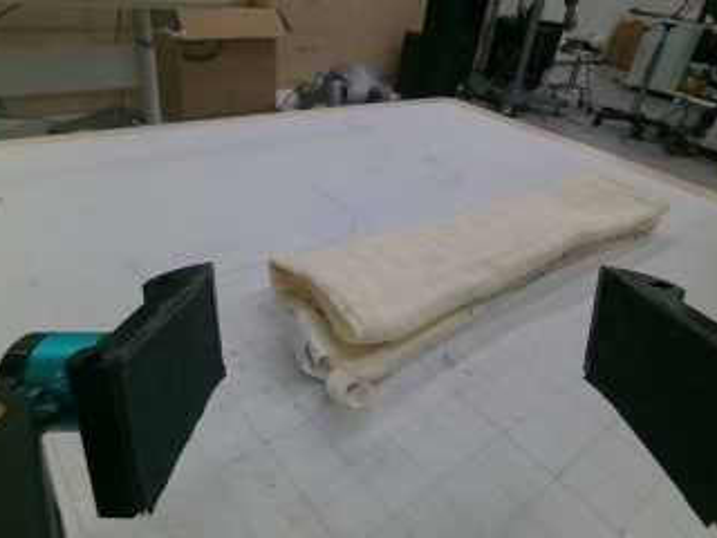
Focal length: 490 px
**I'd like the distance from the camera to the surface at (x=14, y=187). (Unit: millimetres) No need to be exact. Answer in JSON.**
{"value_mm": 314}

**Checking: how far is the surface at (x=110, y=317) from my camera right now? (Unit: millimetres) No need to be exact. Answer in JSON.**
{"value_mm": 222}

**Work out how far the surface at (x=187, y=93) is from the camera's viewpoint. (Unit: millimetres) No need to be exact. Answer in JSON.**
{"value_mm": 2254}

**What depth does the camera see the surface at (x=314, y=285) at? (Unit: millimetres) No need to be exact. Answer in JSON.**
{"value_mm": 214}

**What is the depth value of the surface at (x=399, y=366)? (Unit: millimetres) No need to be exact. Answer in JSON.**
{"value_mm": 218}

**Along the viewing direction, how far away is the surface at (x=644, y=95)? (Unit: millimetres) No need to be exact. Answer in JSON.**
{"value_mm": 3419}

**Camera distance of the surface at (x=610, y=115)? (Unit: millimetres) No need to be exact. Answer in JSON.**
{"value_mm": 3287}

